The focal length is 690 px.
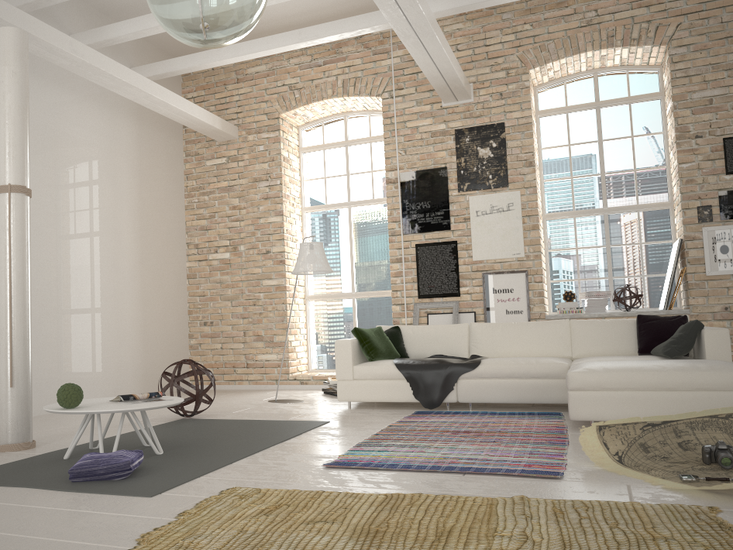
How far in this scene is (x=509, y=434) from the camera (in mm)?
4961

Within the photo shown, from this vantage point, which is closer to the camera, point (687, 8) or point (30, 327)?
point (30, 327)

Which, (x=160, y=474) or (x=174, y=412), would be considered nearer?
(x=160, y=474)

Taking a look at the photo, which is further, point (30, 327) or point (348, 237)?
point (348, 237)

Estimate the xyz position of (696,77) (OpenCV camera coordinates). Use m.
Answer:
(3.50, -2.12, 7.94)

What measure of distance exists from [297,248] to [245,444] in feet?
17.2

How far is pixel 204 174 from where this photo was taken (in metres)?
9.69

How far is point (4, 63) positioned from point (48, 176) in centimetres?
248

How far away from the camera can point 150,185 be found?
8965mm

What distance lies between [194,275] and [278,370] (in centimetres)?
187

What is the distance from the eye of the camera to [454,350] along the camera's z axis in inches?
281

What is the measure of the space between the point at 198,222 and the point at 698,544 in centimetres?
815

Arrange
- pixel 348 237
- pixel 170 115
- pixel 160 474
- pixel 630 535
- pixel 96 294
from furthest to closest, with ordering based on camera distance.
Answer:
pixel 348 237, pixel 170 115, pixel 96 294, pixel 160 474, pixel 630 535

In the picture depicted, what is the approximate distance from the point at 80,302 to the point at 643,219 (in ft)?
21.8

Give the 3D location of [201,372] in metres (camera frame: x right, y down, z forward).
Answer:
(-1.52, 0.90, 6.23)

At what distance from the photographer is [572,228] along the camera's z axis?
8881mm

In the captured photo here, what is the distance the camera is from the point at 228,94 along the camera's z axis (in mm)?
9643

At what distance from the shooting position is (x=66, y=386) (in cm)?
408

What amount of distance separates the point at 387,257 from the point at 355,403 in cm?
289

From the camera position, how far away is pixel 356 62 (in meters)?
9.10

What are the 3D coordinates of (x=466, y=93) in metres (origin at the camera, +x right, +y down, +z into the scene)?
(1.16, -2.15, 8.39)

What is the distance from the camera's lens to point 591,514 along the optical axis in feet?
9.43

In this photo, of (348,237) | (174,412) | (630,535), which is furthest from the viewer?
(348,237)
